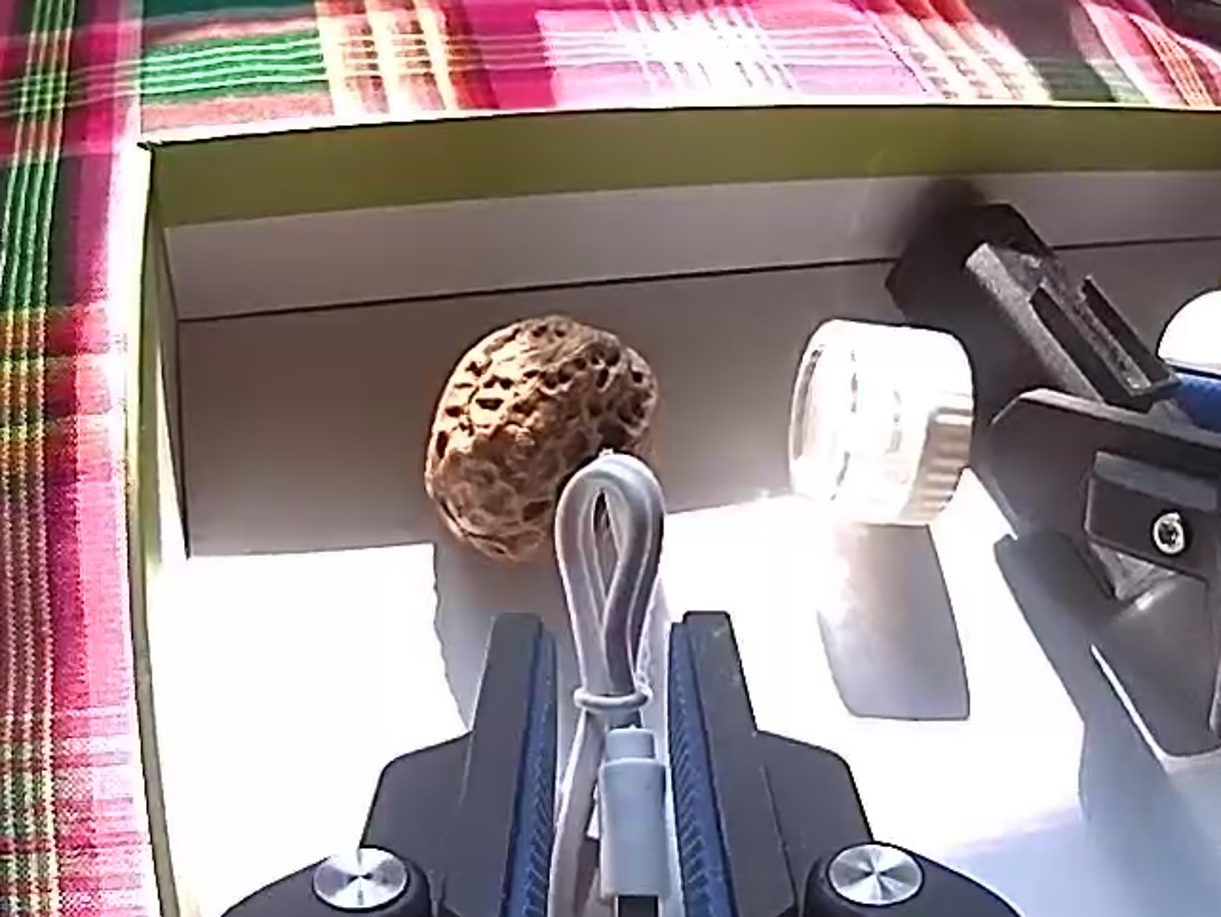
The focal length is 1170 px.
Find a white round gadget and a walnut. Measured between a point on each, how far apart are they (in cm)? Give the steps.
White round gadget: pixel (887, 400), depth ≈ 14.8 cm
Walnut: pixel (537, 400), depth ≈ 13.6 cm
Offset across the image ≈ 4.4 cm
Depth offset = 14.8 - 13.6 = 1.2 cm
Total distance = √(offset across the image² + depth offset²) = √(4.4² + 1.2²) = 4.6 cm
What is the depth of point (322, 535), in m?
0.149
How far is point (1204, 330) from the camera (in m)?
0.179
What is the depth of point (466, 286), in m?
0.178
